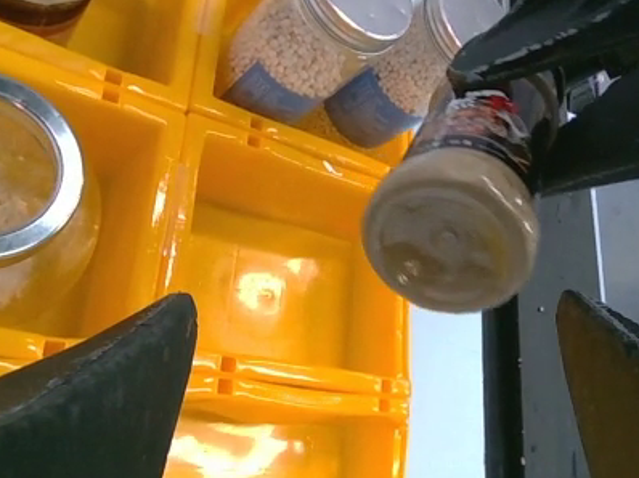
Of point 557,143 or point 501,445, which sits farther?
point 501,445

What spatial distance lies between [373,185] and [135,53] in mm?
157

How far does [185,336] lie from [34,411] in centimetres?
6.0

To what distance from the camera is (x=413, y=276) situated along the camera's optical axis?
0.145 metres

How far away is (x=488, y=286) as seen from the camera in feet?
0.460

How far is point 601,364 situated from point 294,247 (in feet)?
0.984

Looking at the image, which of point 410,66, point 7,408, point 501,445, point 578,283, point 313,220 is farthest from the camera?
point 578,283

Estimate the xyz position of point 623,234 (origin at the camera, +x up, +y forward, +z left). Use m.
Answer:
(0.004, 0.641, -0.325)

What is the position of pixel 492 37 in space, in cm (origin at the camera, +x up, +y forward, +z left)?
(5.8, 17.6, -5.0)

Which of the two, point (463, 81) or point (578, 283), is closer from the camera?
point (463, 81)

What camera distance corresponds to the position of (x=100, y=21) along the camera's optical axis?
0.369 m

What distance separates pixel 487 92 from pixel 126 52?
0.880 ft

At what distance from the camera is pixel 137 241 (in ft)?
0.919

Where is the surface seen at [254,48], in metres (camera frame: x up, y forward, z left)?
(0.094, 0.313, 0.031)

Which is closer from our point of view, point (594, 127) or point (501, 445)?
point (594, 127)

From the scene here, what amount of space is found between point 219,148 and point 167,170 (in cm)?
3.7

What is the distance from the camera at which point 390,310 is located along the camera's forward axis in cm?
39.0

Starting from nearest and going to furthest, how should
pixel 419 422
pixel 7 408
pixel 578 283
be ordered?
pixel 7 408, pixel 419 422, pixel 578 283

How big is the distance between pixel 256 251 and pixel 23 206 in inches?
6.91

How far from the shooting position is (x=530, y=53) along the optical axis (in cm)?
15.9

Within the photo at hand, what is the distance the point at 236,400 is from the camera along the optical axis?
28.3 centimetres

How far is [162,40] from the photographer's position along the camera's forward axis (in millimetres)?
334

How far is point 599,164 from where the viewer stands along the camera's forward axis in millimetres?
176
